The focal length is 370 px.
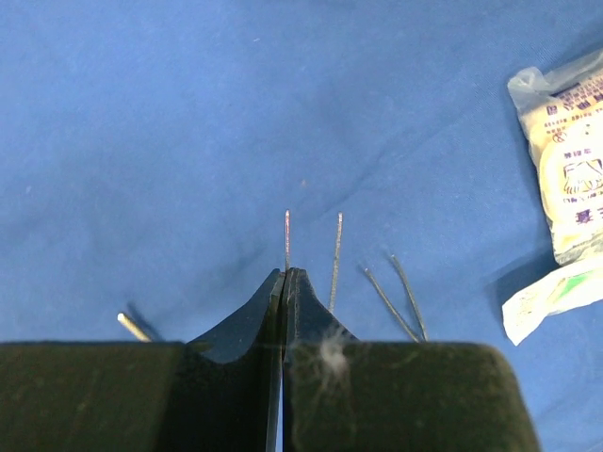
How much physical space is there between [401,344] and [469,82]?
167mm

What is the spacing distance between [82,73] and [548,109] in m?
0.19

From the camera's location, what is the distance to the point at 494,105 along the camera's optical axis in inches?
6.73

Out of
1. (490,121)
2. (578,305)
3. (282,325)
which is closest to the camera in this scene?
(282,325)

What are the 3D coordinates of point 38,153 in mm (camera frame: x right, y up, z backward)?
(-108, 32, -148)

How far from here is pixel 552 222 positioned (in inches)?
7.07

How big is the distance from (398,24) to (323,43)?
0.03 m

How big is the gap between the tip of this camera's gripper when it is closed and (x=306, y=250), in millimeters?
34

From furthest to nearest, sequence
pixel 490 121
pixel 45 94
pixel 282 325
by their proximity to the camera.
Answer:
pixel 490 121
pixel 45 94
pixel 282 325

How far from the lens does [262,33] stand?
146mm

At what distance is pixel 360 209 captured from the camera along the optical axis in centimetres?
17.8

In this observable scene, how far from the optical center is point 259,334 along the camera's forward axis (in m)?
0.08

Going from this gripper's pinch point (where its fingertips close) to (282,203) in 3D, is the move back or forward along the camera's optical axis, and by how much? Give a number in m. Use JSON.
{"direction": "forward", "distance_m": 0.022}

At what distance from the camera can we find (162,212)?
6.47 inches

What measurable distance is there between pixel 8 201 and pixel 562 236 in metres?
0.25

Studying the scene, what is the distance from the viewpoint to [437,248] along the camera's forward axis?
0.625ft

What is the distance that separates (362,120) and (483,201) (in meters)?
0.07

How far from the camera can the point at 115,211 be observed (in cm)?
16.1

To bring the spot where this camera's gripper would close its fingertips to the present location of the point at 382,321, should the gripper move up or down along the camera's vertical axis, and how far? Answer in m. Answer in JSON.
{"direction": "down", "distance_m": 0.031}

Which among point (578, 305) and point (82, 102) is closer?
point (82, 102)

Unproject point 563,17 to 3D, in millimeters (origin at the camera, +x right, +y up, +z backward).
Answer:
(114, 94, -162)

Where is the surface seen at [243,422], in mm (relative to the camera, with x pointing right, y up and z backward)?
(-9, -29, -56)

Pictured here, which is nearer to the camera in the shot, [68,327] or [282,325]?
[282,325]

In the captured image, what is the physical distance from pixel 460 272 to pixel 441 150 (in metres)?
0.07

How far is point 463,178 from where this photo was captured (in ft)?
0.59

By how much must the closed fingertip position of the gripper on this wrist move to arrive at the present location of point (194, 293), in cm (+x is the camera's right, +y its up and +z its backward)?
(-4.6, -1.2, -3.0)

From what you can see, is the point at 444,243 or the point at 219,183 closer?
the point at 219,183
